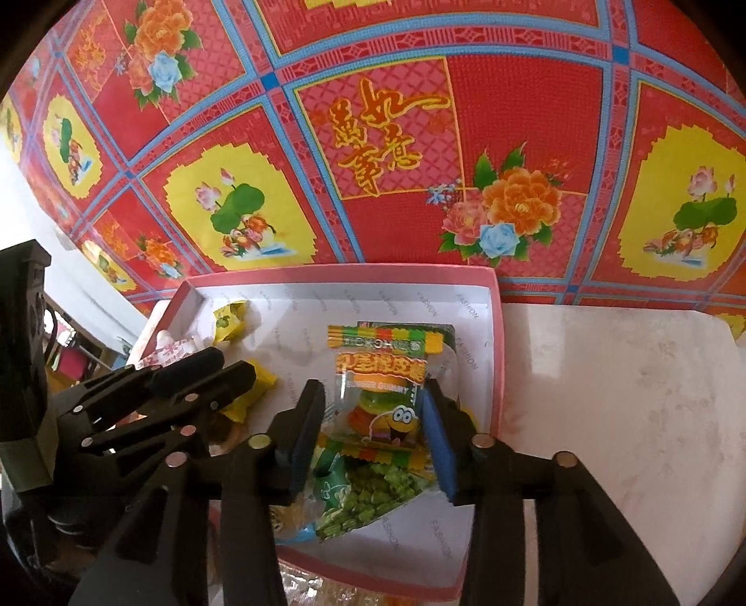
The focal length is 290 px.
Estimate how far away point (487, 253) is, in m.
0.153
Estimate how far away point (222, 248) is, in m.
0.199
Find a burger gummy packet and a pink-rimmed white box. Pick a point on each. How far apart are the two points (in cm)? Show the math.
Burger gummy packet: pixel (374, 409), depth: about 11.3 cm
Pink-rimmed white box: pixel (413, 552), depth: about 10.5 cm
Gap in the image plane: about 8.2 cm
Depth gap = 11.3 - 10.5 = 0.8 cm
Straight-line distance = sqrt(gap in the image plane^2 + depth gap^2) = sqrt(8.2^2 + 0.8^2) = 8.2 cm
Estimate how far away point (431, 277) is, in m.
0.172
